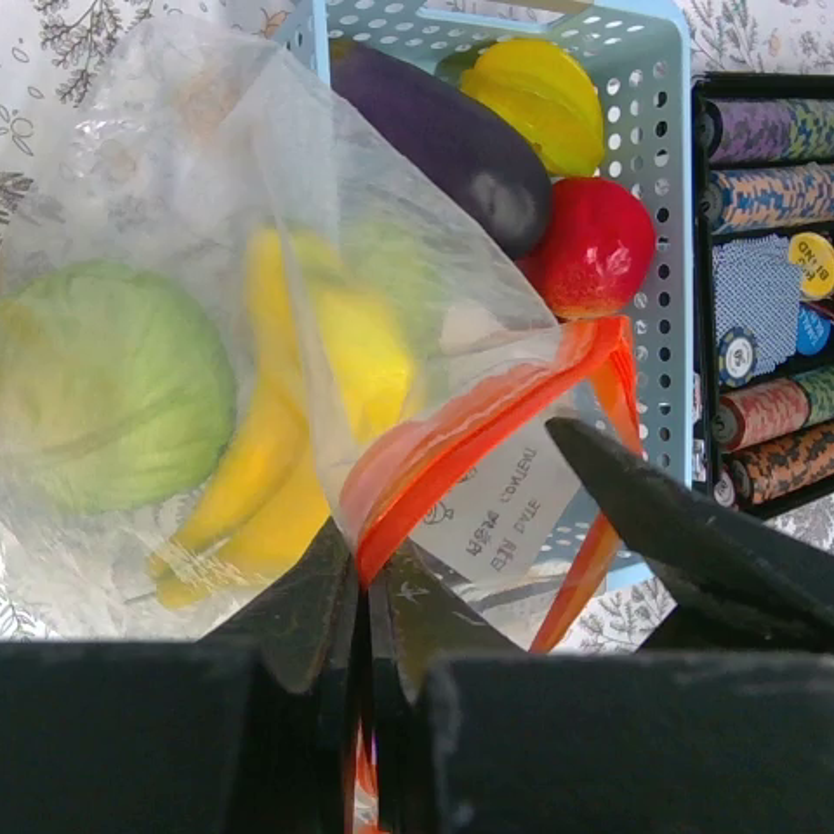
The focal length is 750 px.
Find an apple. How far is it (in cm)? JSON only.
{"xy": [593, 244], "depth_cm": 37.4}
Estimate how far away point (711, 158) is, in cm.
45.9
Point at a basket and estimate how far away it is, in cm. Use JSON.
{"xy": [666, 209], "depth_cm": 39.6}
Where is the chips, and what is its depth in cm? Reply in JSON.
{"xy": [789, 131], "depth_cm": 47.8}
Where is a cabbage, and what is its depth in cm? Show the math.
Position in the image: (103, 384)
Edge pixels: (66, 267), (132, 507)
Apparent size = √((132 − 66)² + (507 − 267)²) = 249 px
Real size ≈ 10.0 cm
Depth = focal length × real size / apparent size = 750 × 10.0 / 249 = 30.1 cm
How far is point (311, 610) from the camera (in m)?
0.09
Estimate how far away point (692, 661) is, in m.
0.03
